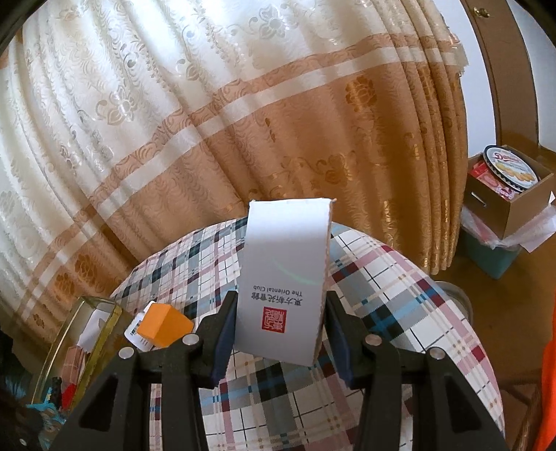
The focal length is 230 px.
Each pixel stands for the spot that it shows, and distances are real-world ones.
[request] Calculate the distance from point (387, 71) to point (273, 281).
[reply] 17.9 in.
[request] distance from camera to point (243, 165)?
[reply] 16.1 in.
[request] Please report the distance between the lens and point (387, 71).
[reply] 12.7 in.
